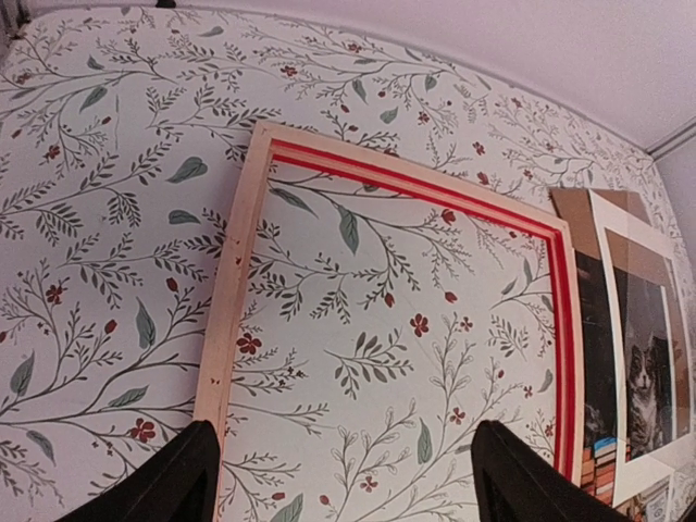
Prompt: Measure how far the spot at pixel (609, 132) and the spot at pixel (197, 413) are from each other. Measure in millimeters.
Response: 759

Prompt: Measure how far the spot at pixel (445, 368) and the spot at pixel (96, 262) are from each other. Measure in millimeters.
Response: 265

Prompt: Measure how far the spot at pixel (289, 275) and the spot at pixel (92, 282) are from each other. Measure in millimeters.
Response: 137

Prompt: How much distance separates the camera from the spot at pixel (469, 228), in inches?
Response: 12.9

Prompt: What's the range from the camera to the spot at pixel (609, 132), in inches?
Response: 21.6

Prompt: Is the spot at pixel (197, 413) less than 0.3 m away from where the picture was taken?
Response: yes

